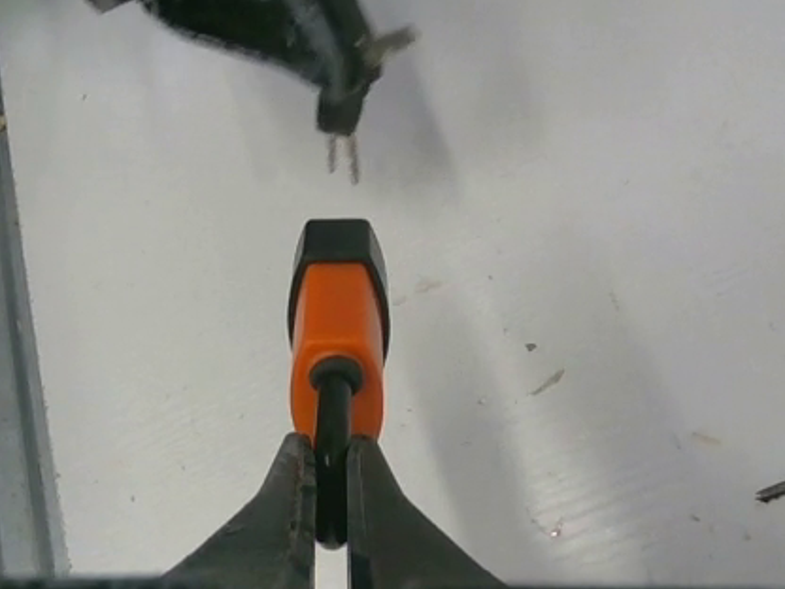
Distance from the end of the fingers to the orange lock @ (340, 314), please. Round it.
approx. 3 cm
